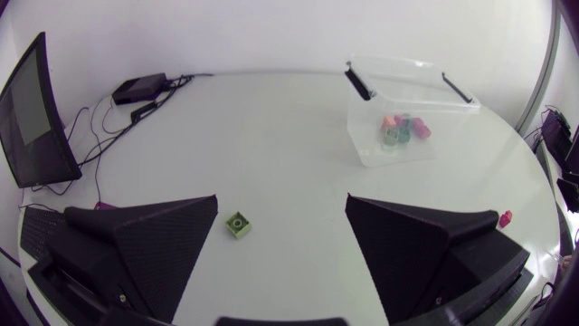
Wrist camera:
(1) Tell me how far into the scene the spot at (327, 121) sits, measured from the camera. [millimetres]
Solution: Around 504 mm
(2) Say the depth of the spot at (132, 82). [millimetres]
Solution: Around 666 mm
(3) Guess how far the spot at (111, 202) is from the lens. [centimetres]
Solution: Around 34.6 cm
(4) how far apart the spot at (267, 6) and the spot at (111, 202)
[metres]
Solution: Around 0.699 m
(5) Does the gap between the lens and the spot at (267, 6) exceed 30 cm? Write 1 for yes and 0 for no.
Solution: 1
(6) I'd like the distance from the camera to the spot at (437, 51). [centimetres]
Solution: Around 55.0 cm
